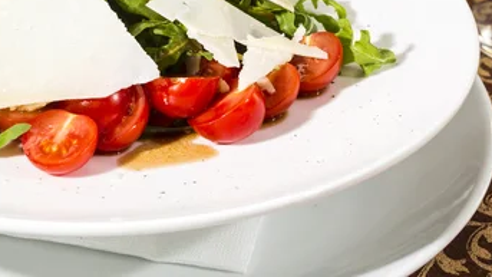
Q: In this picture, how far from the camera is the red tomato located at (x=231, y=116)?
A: 63.9 centimetres.
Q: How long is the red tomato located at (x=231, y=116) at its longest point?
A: 2.6 centimetres.
